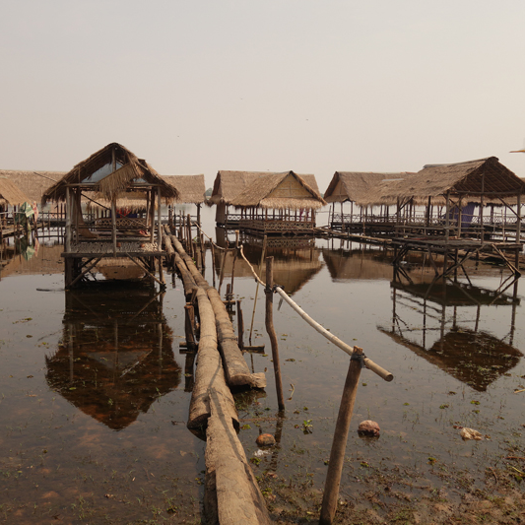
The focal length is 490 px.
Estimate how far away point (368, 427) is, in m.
5.85
